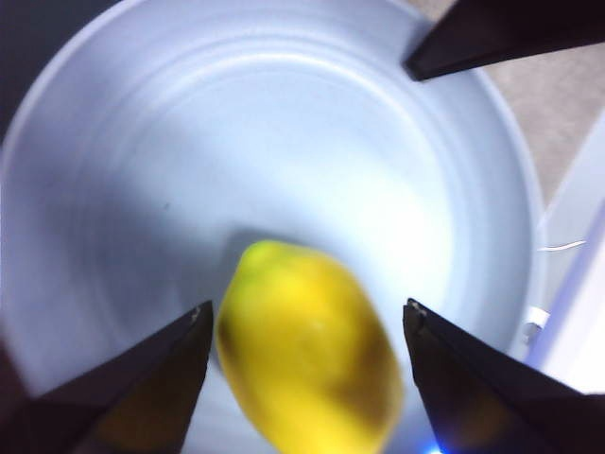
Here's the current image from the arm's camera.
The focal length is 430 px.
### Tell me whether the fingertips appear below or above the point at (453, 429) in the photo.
above

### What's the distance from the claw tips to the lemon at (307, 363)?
1.5 cm

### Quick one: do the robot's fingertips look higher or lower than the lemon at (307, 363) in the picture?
higher

